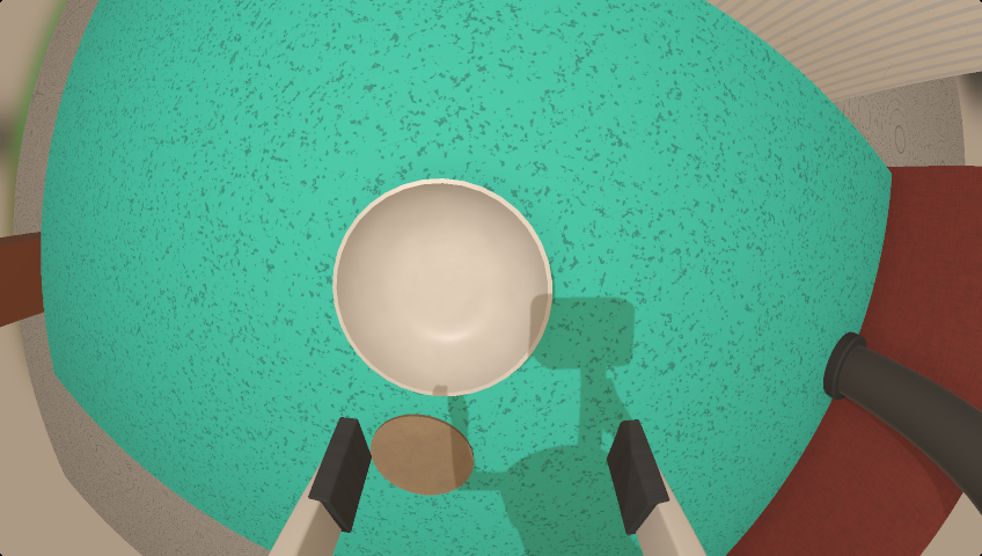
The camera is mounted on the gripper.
To bring the jaws onto the coaster at x=422, y=454 vertically in the wrist view, the gripper should travel 6.1 inches down.
Ignoring sideways offset, the bowl at x=442, y=287 is ahead of the fingertips along the gripper's pointing direction by 5.8 inches.
In the plane normal to the approach direction, the tool must move to align with the spot at pixel x=312, y=225 by 5.6 inches to the left and 1.5 inches up.
Relative to the gripper, the bowl at x=442, y=287 is on the left.
In camera coordinates, the spot at pixel x=708, y=65 has a depth of 9.0 inches.
